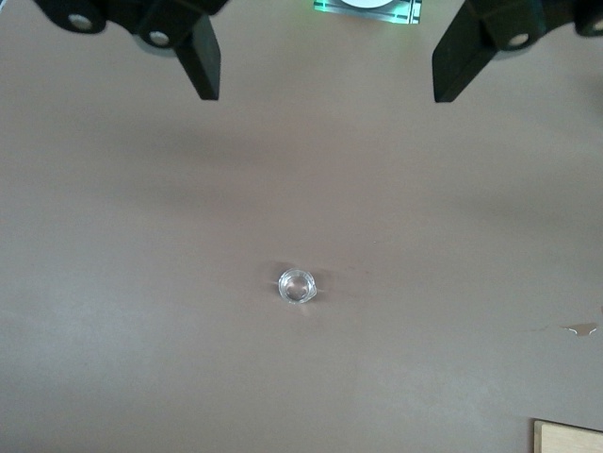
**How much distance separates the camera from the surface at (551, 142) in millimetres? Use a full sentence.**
The surface at (551, 142) is at a depth of 603 mm.

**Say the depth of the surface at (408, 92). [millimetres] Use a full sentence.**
In this image, the depth of the surface at (408, 92) is roughly 627 mm.

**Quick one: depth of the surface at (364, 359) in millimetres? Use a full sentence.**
From the lens, the surface at (364, 359) is about 522 mm away.

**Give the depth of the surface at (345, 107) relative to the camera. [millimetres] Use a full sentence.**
The distance between the lens and the surface at (345, 107) is 621 mm.

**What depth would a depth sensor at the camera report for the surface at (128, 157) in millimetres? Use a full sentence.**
Judging by eye, the surface at (128, 157) is 601 mm from the camera.

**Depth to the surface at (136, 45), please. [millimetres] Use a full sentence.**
The distance between the lens and the surface at (136, 45) is 654 mm.

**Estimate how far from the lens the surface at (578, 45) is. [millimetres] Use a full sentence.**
The distance from the camera to the surface at (578, 45) comes out to 647 mm.

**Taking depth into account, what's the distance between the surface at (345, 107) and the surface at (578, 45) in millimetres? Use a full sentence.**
The surface at (345, 107) and the surface at (578, 45) sit about 439 mm from each other.

